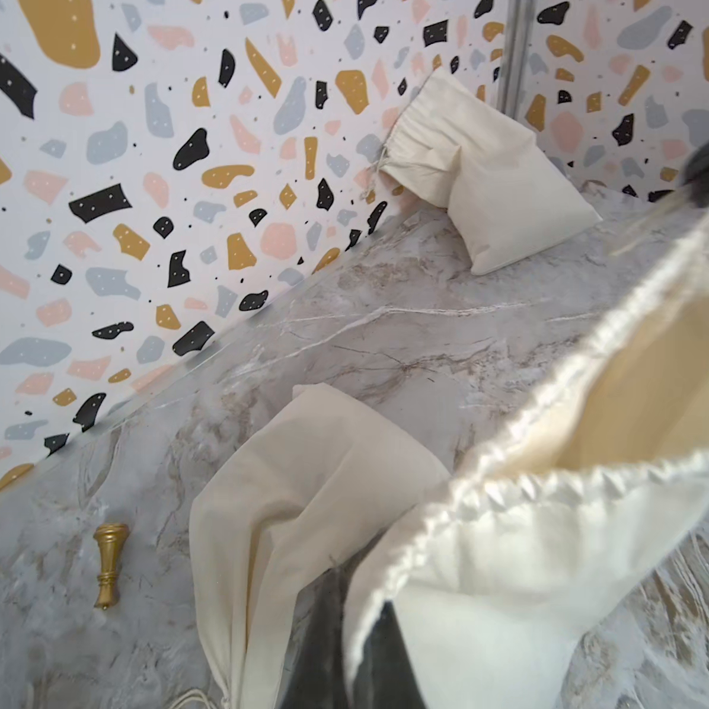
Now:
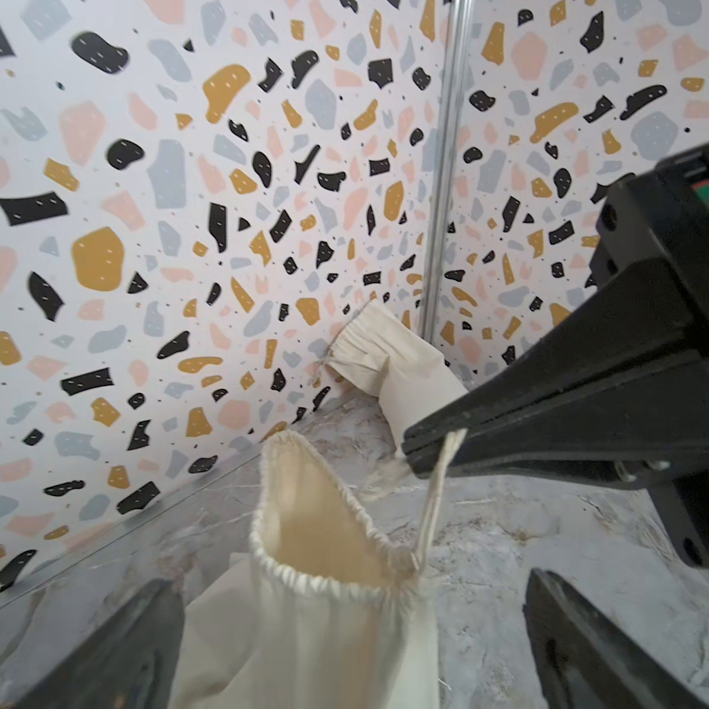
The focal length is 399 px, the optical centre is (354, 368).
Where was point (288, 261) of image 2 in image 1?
[319, 7]
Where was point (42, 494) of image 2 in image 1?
[92, 337]
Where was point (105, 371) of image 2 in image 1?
[117, 189]
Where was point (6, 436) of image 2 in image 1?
[32, 274]
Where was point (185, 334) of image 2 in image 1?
[202, 132]
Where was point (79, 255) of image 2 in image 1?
[31, 7]
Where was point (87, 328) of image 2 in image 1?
[78, 128]
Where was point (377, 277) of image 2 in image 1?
[443, 30]
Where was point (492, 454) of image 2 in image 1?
moved
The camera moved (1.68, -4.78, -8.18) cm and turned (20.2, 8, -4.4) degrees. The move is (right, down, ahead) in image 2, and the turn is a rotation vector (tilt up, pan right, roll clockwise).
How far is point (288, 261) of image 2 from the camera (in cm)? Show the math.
In image 1: (319, 7)
Lens distortion: small, but non-square pixels can throw off triangulation
Estimated depth: about 61.8 cm
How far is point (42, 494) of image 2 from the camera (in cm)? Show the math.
In image 1: (92, 337)
Lens distortion: small, but non-square pixels can throw off triangulation
Estimated depth: about 47.0 cm
